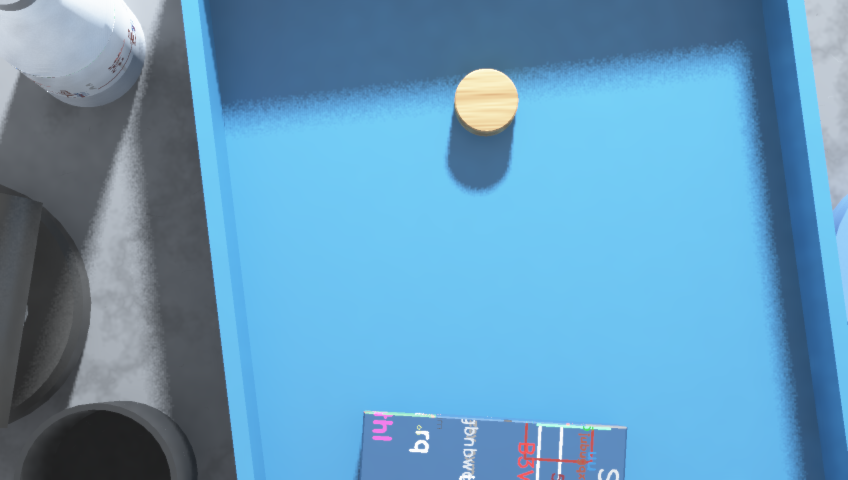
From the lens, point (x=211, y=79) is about 1096mm away.
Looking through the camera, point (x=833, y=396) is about 1079mm away.
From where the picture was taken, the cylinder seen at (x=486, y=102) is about 1121mm away.
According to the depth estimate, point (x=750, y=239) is 1137mm from the camera.
